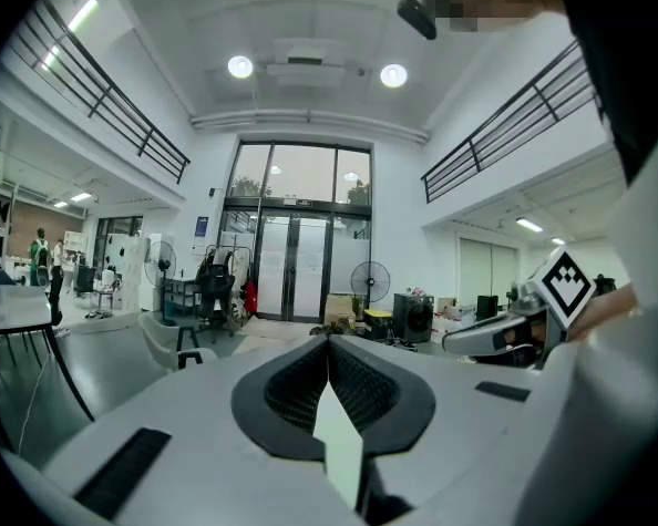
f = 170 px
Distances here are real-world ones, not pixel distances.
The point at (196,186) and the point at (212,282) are 274.2 centimeters apart.
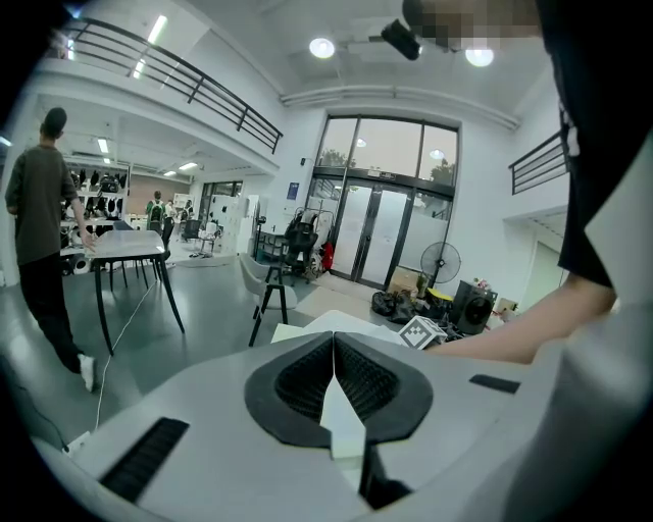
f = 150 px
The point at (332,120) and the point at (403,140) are 209.4 centimeters apart.
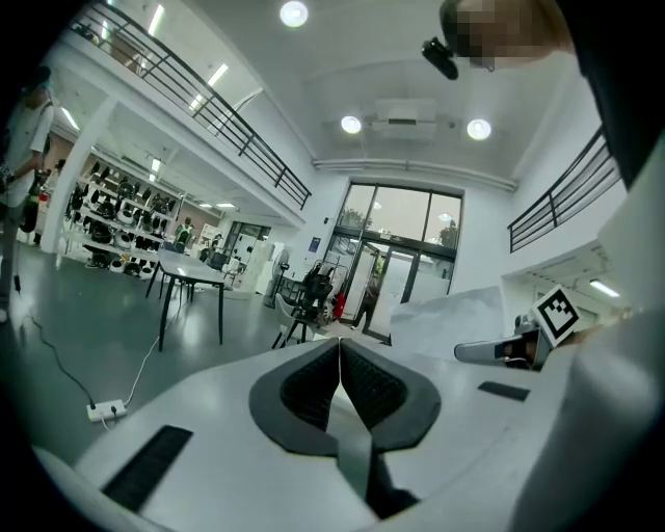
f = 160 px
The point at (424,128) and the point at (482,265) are 351.4 centimeters apart.
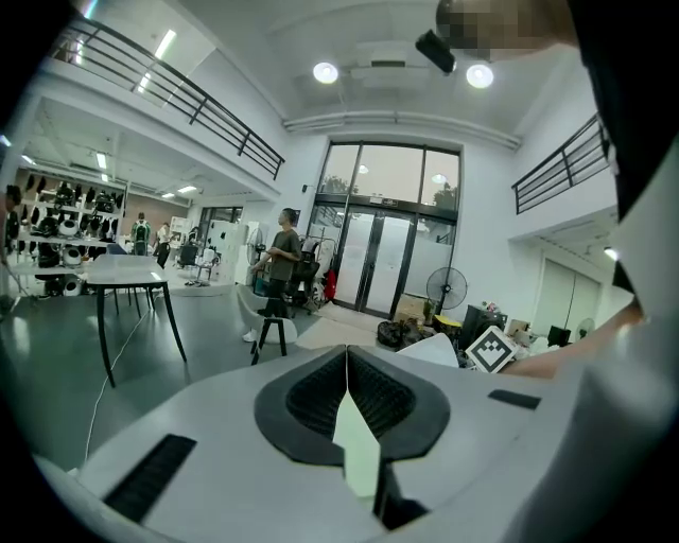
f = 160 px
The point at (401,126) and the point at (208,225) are 711.3 centimeters apart.
